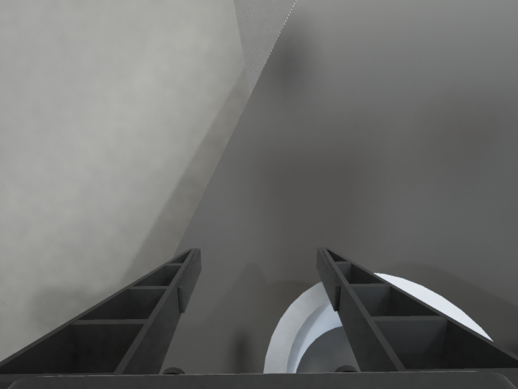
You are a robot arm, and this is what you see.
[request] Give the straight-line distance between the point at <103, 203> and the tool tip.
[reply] I estimate 17.2in.
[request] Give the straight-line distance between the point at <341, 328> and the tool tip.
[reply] I estimate 2.8in.
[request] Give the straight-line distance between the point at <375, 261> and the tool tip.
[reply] I estimate 3.7in.
